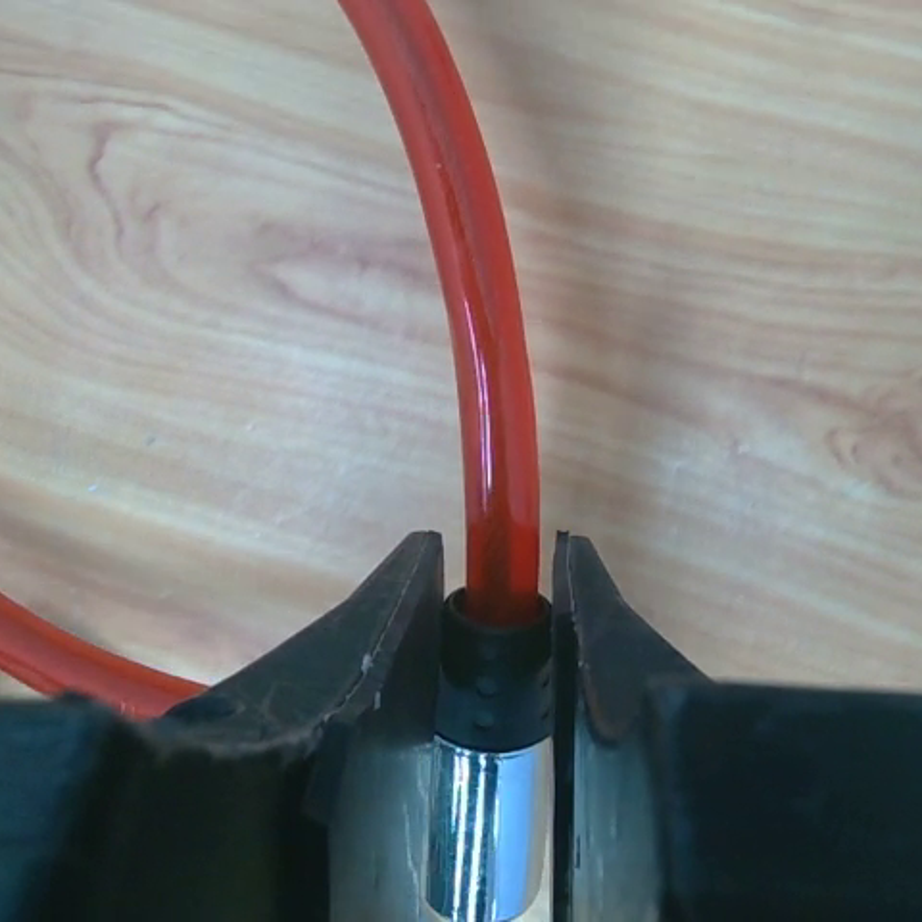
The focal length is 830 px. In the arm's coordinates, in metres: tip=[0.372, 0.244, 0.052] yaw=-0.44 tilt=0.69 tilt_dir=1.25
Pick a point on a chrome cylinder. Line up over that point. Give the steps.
Chrome cylinder: at (488, 786)
Where the gripper would land: (485, 555)
Error right in the picture ~ 0.003 m
Error up in the picture ~ -0.034 m
Picture right, in the arm's axes = (cos(yaw), sin(yaw)) = (cos(-0.44), sin(-0.44)) = (0.905, -0.426)
Picture up, in the arm's axes = (-sin(yaw), cos(yaw)) = (0.426, 0.905)
Move = error right * picture right + error up * picture up = 0.003 * (0.905, -0.426) + (-0.034) * (0.426, 0.905) = (-0.012, -0.032) m
Target = tip + move = (0.372, 0.244) + (-0.012, -0.032) = (0.360, 0.212) m
Distance to move = sqrt((-0.012)**2 + (-0.032)**2) = 0.034 m
Lined up before moving (within 0.02 m)? 0.034 >= 0.02, so no
